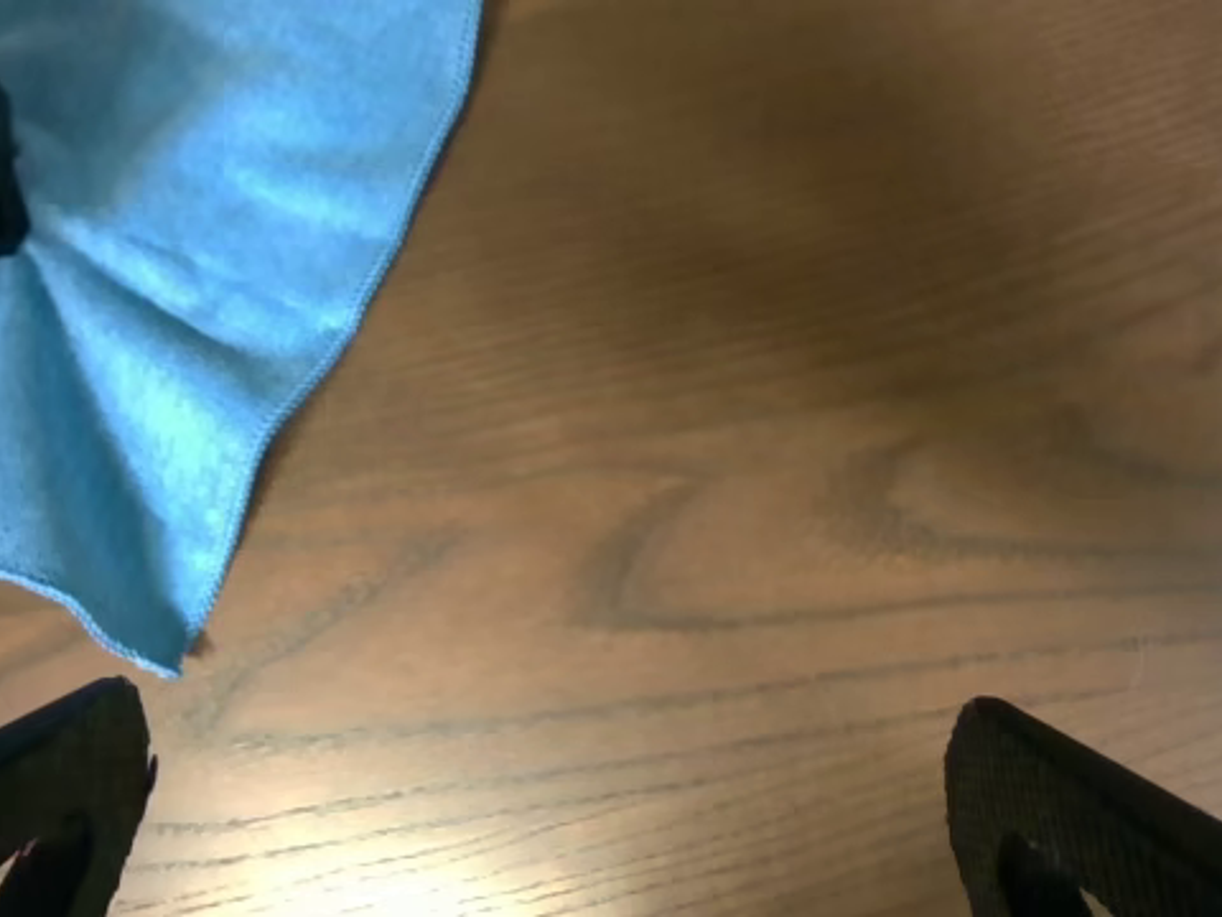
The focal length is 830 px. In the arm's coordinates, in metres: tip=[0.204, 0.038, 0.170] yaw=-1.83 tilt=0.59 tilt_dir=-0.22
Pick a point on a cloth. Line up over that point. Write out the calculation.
Cloth: pixel (44, 403)
Spot straight below the gripper: (558, 649)
Offset right in the picture ≈ -0.179 m
Offset up in the picture ≈ 0.082 m
Picture right, in the arm's axes = (cos(yaw), sin(yaw)) = (cos(-1.83), sin(-1.83)) = (-0.256, -0.967)
Picture up, in the arm's axes = (-sin(yaw), cos(yaw)) = (0.967, -0.256)
Move = offset right × picture right + offset up × picture up = -0.179 × (-0.256, -0.967) + 0.082 × (0.967, -0.256) = (0.125, 0.152) m
New position = tip + move = (0.204, 0.038) + (0.125, 0.152) = (0.329, 0.190) m
Length of the move = √(0.125² + 0.152²) = 0.197 m
Lined up before moving (within 0.02 m)? 0.197 ≥ 0.02, so no
